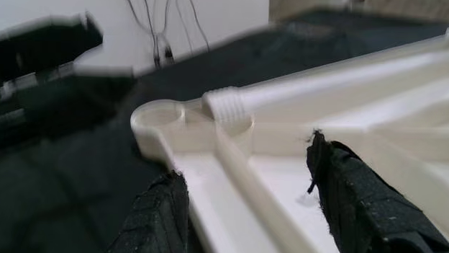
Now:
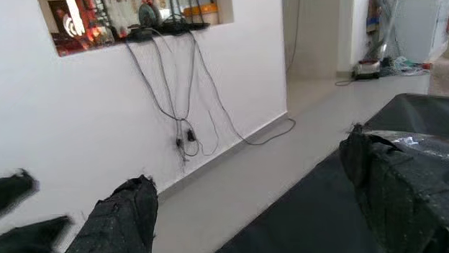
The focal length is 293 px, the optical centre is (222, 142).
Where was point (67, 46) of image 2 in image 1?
out of view
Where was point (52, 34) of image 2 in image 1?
out of view
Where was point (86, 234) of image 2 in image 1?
on the gripper
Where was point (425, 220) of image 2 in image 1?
on the gripper
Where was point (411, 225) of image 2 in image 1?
on the gripper
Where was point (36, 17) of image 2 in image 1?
out of view
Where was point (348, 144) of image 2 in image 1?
on the gripper
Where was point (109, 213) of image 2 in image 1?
on the gripper
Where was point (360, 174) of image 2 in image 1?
on the gripper
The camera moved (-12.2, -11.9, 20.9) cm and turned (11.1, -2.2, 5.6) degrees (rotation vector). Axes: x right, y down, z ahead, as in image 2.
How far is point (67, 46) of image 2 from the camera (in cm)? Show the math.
Match in image 1: out of view, so can't triangulate
Estimated depth ~ 114.6 cm
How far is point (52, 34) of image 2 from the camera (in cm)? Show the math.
Match in image 1: out of view, so can't triangulate
Estimated depth ~ 110.2 cm
